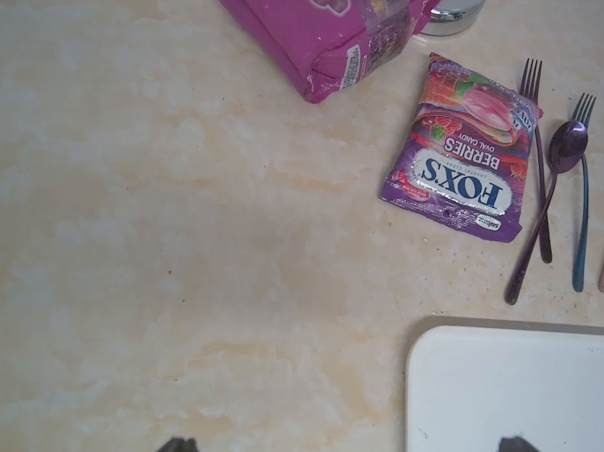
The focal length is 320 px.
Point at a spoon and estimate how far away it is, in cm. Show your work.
Position in the image: (569, 140)
Edge pixels: (514, 304), (575, 121)
Size in the image = sqrt((575 - 514)**2 + (304 - 121)**2) = 193 px
Actual size ~ 19.6 cm
Distance = focal length * actual size / size in the image = 320 * 19.6 / 193 = 32.5 cm
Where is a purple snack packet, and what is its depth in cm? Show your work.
Position in the image: (457, 176)
Edge pixels: (445, 225), (497, 83)
Size in the image = sqrt((497 - 445)**2 + (225 - 83)**2) = 151 px
Actual size ~ 13.9 cm
Distance = focal length * actual size / size in the image = 320 * 13.9 / 151 = 29.5 cm
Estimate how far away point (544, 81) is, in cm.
36.3
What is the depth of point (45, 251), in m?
0.227
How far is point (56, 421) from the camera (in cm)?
20.8
